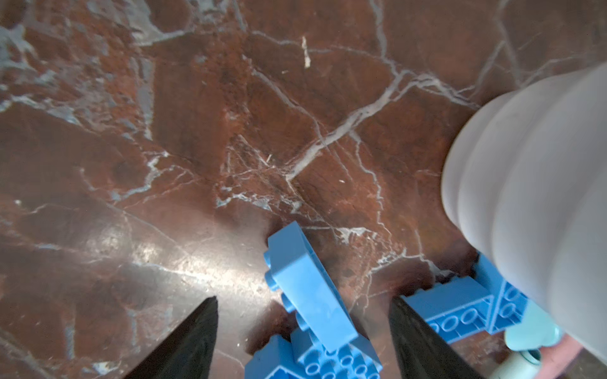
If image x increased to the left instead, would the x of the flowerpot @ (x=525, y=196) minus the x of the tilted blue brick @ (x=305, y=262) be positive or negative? Negative.
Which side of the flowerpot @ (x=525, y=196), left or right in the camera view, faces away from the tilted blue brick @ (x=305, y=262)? Right.
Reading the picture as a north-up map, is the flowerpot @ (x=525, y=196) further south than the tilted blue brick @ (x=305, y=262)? No.
